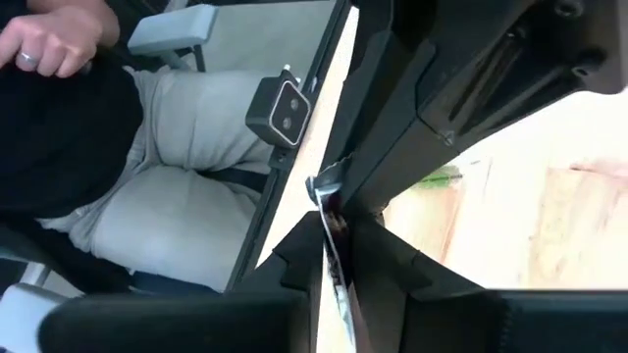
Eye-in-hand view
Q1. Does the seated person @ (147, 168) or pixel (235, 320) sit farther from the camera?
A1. seated person @ (147, 168)

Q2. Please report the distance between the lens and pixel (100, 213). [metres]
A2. 0.623

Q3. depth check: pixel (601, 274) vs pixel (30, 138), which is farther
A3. pixel (30, 138)

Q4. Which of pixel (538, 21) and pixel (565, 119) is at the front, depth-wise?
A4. pixel (538, 21)

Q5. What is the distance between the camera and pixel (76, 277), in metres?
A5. 0.643

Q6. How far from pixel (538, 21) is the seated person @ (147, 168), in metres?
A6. 0.693

